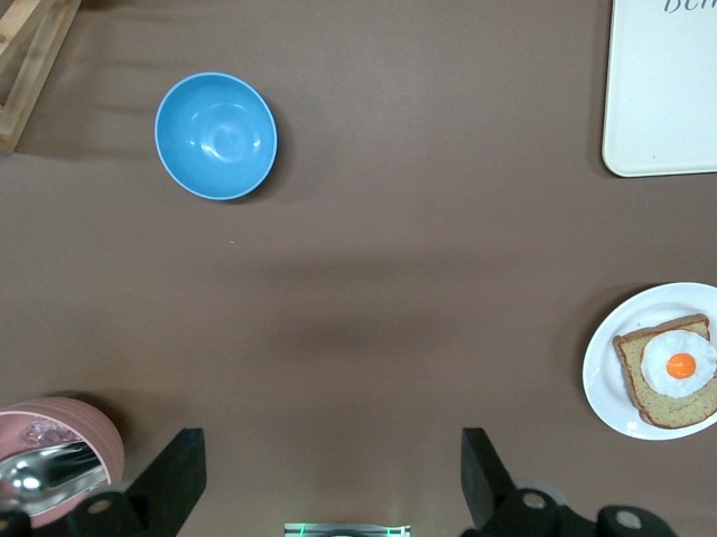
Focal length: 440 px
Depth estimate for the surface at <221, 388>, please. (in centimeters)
Approx. 61.0 cm.
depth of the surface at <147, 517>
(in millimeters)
Approx. 112 mm.
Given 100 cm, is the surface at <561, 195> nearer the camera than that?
Yes.
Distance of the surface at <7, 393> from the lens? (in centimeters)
Approx. 61.6 cm.
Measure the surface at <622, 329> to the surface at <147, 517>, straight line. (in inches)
Approx. 24.1 in.
